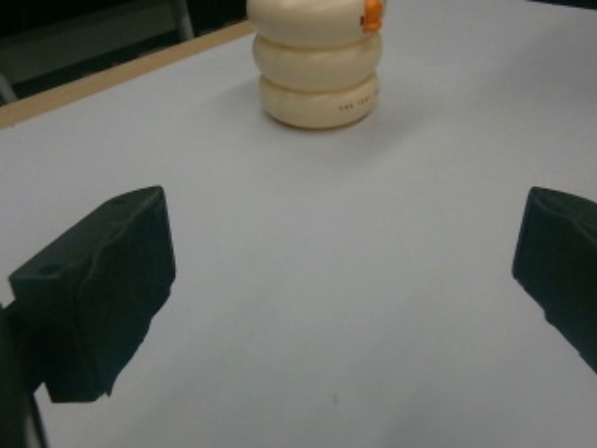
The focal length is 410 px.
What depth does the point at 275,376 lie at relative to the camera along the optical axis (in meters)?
0.18

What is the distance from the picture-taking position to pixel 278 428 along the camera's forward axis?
0.550 feet

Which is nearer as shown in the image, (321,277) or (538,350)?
(538,350)

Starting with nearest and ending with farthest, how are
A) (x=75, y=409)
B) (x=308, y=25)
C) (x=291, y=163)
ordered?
1. (x=75, y=409)
2. (x=308, y=25)
3. (x=291, y=163)

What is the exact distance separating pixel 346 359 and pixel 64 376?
0.454 feet

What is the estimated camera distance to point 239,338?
199 mm

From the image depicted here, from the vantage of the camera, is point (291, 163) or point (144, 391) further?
point (291, 163)

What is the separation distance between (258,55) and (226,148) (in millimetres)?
75

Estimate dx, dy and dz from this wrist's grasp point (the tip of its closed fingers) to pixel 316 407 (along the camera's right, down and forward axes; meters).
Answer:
(-0.002, 0.083, 0.065)

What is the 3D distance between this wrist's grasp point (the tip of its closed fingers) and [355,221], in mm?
148

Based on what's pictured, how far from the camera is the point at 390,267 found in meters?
0.23

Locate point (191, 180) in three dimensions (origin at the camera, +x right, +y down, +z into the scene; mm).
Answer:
(-76, -31, 294)

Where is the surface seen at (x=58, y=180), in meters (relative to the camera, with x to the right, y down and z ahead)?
(-0.175, -0.032, 0.304)

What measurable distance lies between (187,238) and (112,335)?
18.1cm

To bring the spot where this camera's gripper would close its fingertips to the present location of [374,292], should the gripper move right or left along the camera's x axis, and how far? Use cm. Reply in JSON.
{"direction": "right", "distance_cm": 3.1}

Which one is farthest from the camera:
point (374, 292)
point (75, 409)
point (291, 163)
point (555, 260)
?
point (291, 163)

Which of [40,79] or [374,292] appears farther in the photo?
[40,79]

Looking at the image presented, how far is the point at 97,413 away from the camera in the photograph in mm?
177

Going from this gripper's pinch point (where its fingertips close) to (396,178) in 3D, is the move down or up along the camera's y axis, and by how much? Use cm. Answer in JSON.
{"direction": "up", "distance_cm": 2.8}

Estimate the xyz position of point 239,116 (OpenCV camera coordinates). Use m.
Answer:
(-0.051, -0.094, 0.356)

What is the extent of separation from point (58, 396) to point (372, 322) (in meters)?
0.15

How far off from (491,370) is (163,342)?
0.15 meters

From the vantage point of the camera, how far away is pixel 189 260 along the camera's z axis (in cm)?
23.8

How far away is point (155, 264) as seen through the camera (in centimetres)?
8.8

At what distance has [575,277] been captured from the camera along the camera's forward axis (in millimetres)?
74

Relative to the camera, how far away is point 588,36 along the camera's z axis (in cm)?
44.5

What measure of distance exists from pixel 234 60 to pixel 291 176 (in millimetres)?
225
